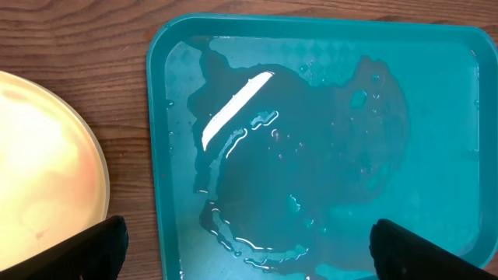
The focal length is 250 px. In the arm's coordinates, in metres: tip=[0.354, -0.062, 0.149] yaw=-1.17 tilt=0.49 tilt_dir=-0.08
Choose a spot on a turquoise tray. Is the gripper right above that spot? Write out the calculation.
Turquoise tray: at (324, 117)
Where the gripper would land: (210, 171)
Offset right in the image ~ 0.120 m
Offset up in the image ~ 0.055 m
Image right, in the arm's axes = (cos(yaw), sin(yaw)) = (cos(-1.17), sin(-1.17)) = (0.390, -0.921)
Image up, in the arm's axes = (-sin(yaw), cos(yaw)) = (0.921, 0.390)
Move = offset right * image right + offset up * image up = 0.120 * (0.390, -0.921) + 0.055 * (0.921, 0.390) = (0.097, -0.089) m
Goal = tip + move = (0.354, -0.062) + (0.097, -0.089) = (0.451, -0.151) m
Distance to move = sqrt(0.097**2 + (-0.089)**2) = 0.132 m
Lined up (within 0.02 m)? 0.132 >= 0.02, so no
